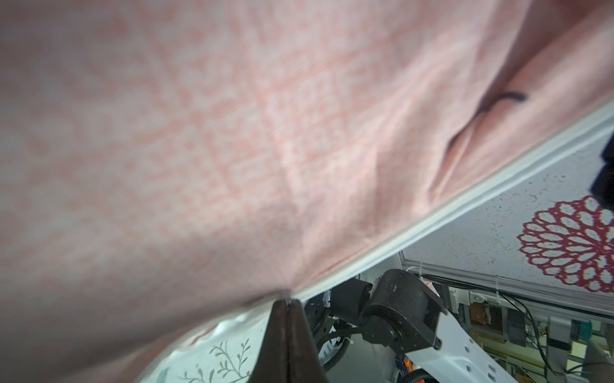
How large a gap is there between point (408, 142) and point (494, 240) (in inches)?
25.28

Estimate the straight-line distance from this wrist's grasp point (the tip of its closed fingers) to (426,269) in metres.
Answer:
0.742

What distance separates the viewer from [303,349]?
0.064 m

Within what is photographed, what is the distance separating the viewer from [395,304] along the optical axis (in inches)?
10.25

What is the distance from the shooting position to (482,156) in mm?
66

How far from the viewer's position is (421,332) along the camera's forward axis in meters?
0.242

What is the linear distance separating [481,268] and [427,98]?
73.0 centimetres

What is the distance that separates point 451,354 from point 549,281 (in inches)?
19.52

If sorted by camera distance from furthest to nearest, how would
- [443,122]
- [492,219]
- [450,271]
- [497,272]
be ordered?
[450,271] → [497,272] → [492,219] → [443,122]

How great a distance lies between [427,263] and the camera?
0.678m

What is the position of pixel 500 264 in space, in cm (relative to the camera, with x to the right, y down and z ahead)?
(51.4, 17.9, 54.4)

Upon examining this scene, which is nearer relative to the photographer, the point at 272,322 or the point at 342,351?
the point at 272,322

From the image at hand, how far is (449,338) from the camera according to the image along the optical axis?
0.817 feet

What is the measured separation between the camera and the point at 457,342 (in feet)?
0.820

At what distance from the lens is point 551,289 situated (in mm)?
507

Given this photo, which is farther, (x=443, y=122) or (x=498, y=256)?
(x=498, y=256)

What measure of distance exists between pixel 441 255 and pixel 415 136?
707 mm

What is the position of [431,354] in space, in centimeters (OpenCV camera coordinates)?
(14.9, 17.4, 24.0)

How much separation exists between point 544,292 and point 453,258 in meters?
0.184

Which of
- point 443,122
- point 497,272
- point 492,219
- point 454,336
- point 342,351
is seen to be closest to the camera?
point 443,122

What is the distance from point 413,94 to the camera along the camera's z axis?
6.0 centimetres

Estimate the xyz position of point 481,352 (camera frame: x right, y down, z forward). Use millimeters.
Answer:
(217, 181, 253)

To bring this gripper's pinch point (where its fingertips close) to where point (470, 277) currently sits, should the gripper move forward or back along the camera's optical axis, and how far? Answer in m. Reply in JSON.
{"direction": "forward", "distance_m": 0.516}

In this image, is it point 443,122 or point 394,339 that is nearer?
point 443,122

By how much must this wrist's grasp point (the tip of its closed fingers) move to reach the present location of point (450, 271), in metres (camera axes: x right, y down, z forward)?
(0.456, 0.182, 0.549)

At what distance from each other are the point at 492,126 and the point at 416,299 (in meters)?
0.269

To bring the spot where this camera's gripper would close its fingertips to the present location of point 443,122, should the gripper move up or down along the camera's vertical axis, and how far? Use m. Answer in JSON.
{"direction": "up", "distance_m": 0.069}
